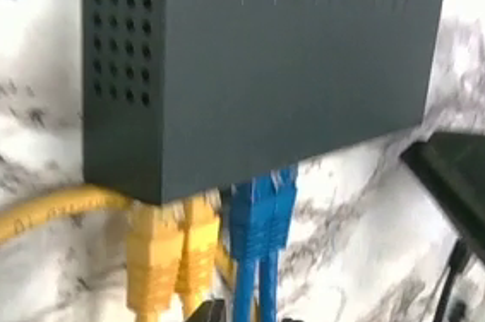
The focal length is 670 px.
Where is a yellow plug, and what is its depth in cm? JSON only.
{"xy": [153, 242], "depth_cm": 16.6}
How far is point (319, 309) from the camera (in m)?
0.305
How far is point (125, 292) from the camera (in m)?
0.190
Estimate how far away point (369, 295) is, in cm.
35.3
